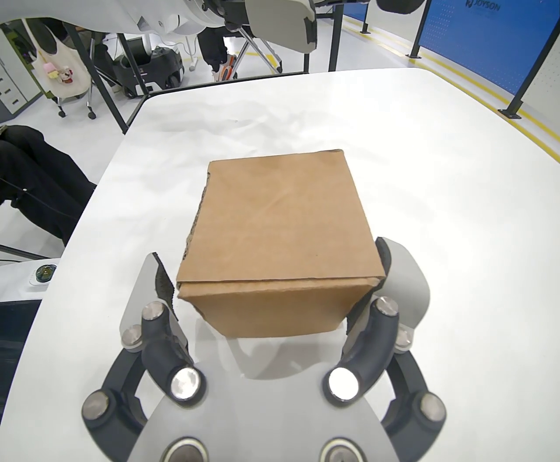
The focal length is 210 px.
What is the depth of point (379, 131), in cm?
29.2
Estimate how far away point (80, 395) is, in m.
0.14
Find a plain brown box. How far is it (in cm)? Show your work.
Pixel: (281, 254)
Endpoints: (184, 254), (372, 237)
Size in the image = sqrt((372 - 184)^2 + (254 - 237)^2) = 189 px
Physical size ≈ 8.0 cm
Depth = focal length * physical size / size in the image = 210 * 8.0 / 189 = 8.9 cm
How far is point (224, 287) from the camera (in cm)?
8.4
